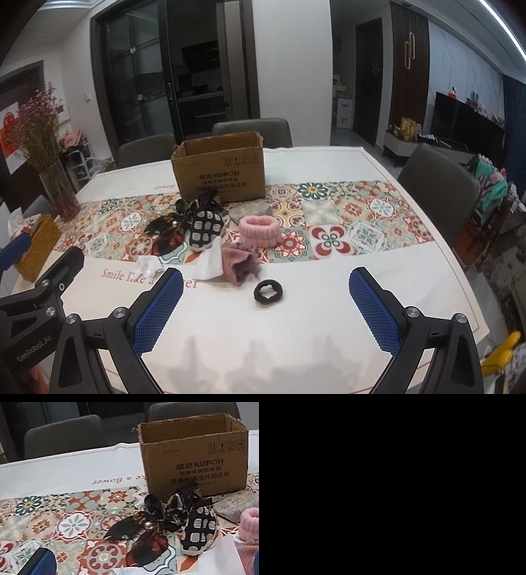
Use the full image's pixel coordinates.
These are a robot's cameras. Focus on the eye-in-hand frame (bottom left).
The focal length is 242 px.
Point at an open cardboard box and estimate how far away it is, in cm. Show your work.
Location: (193, 453)
Endpoints: (142, 462), (248, 450)
Apparent span = √((248 − 142)² + (462 − 450)²) = 107 px
Physical span ≈ 22.9 cm
Depth = focal length × physical span ÷ apparent span = 242 × 22.9 ÷ 107 = 51.8 cm
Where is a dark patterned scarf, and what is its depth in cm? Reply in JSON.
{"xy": [148, 534], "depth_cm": 45.1}
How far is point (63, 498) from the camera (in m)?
0.638
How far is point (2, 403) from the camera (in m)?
1.685
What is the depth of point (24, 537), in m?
0.511
